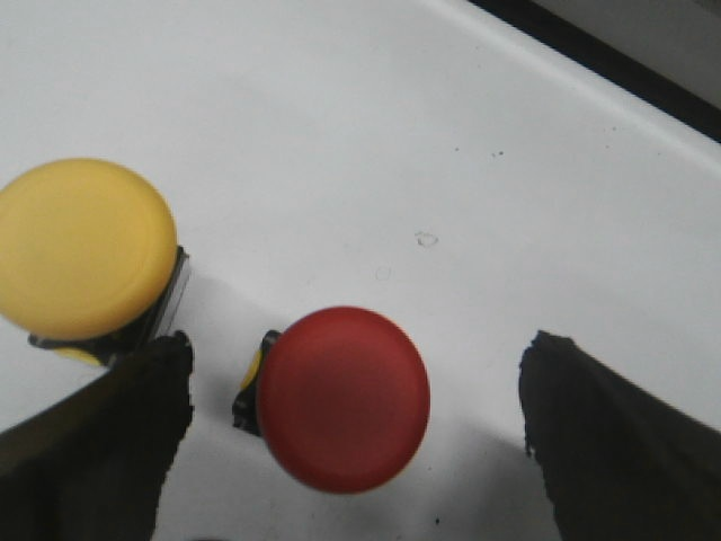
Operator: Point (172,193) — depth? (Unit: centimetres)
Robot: 19.9 centimetres
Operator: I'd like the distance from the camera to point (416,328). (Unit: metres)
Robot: 0.206 metres
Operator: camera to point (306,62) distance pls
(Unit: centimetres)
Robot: 22.9 centimetres
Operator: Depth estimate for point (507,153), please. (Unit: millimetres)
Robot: 239 millimetres
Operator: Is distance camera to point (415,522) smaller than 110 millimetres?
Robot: nope
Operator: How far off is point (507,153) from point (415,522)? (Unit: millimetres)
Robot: 150 millimetres
